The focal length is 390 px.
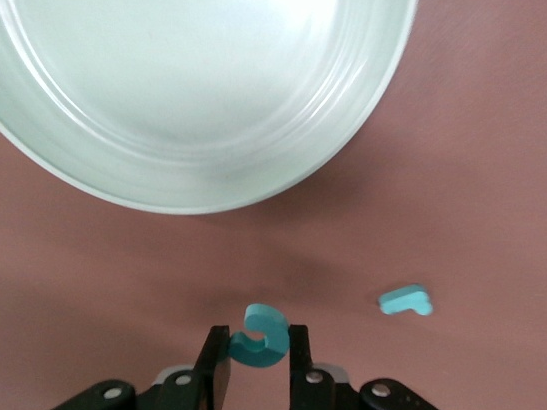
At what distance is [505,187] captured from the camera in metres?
0.189

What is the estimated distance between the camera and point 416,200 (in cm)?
19.6

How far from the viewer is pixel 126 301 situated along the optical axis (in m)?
0.232

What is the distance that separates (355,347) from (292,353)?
107 millimetres

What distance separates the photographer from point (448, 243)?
20.2 cm

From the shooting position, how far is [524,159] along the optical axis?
0.184 meters

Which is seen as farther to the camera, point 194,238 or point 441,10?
point 194,238

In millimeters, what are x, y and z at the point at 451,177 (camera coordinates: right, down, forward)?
(89, -14, 190)

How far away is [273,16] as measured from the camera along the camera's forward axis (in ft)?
0.549

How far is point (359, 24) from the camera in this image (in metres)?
0.160

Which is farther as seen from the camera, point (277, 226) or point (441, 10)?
point (277, 226)

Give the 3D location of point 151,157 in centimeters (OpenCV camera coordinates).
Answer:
(-5.9, -2.3, 19.0)

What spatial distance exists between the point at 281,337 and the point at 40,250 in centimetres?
15.7

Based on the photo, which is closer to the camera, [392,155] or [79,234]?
[392,155]

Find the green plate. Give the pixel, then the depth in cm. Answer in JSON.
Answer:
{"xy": [179, 67], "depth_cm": 17.8}

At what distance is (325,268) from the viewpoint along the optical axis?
0.699 feet

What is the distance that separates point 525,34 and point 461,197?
0.256 ft

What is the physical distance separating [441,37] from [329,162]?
7.5 centimetres
